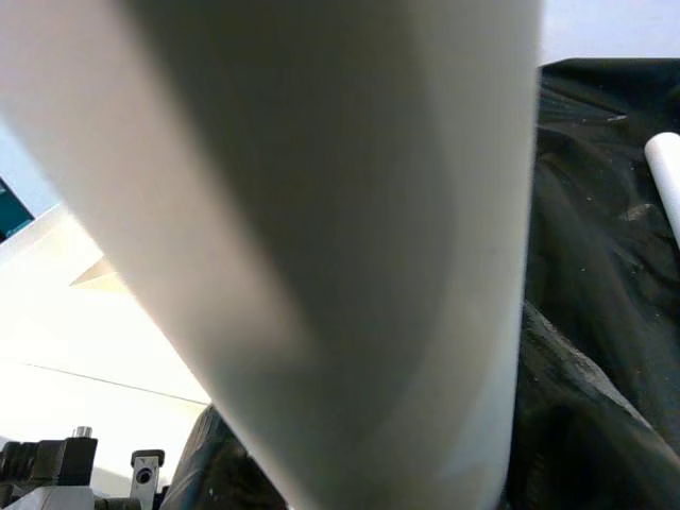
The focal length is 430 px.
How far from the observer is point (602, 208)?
333 millimetres

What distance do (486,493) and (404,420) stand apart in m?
0.02

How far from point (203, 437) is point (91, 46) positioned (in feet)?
0.18

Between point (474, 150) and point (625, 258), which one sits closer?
point (474, 150)

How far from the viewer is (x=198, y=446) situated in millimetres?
65

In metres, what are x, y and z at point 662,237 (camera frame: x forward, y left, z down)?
(0.302, -0.226, -0.009)

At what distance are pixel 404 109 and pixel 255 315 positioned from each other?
0.03 metres

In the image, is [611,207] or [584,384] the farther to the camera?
[611,207]

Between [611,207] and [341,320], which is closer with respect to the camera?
[341,320]

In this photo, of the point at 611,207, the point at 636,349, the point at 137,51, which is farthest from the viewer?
the point at 611,207

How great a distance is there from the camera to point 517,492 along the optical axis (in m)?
0.06

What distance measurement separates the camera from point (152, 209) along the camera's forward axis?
5.3 centimetres

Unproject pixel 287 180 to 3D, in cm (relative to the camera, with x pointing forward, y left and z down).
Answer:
(4.8, 0.6, -0.8)

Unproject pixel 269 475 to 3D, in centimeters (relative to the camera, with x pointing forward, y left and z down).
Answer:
(6.7, 1.1, 3.5)

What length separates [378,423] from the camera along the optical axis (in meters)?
0.06

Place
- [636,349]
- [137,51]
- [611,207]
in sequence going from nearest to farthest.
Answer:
[137,51] → [636,349] → [611,207]

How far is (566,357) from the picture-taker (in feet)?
0.21

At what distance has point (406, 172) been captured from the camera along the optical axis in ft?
0.16

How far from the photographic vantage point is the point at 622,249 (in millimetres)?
294

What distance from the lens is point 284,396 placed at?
62 millimetres

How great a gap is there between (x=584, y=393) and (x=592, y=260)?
265 millimetres

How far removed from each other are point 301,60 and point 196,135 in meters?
0.01
